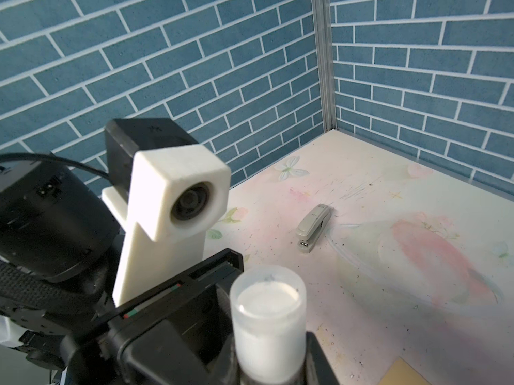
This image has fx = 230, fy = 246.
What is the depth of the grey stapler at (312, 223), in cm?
46.0
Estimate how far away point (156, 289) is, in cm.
12.7
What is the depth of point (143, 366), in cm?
9.2
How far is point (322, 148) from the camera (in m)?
0.701
